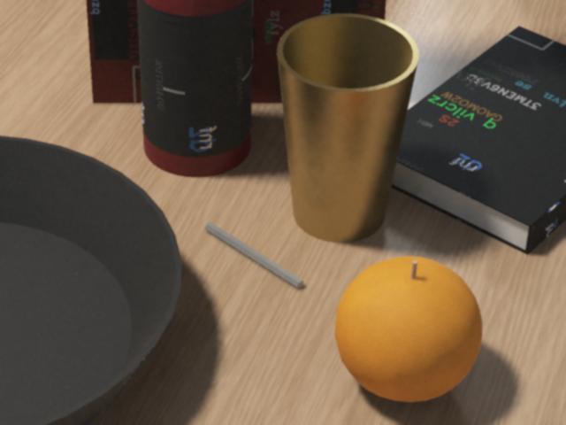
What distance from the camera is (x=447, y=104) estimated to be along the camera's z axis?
0.970 m

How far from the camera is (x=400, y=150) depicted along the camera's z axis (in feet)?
3.059

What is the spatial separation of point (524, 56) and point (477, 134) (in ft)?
0.306

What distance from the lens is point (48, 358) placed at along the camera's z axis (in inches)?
32.13

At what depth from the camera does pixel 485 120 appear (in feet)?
3.142

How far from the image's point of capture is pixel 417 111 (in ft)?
3.163

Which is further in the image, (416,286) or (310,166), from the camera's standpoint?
(310,166)

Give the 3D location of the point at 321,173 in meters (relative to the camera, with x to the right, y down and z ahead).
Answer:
(0.021, -0.021, 0.865)

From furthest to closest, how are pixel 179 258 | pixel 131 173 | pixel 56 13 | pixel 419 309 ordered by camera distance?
pixel 56 13 > pixel 131 173 > pixel 179 258 > pixel 419 309

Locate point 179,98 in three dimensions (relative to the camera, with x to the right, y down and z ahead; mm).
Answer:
(-59, -65, 908)

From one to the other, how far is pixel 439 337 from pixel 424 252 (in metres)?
0.138

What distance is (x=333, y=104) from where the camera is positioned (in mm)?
827

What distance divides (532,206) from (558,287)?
5.0 centimetres

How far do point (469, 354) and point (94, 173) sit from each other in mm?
239

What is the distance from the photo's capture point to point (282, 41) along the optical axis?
856mm

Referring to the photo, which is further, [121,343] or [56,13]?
[56,13]

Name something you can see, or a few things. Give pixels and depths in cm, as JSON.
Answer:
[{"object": "book", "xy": [493, 142], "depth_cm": 94.0}]

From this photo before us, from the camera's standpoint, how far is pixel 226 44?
89.1cm
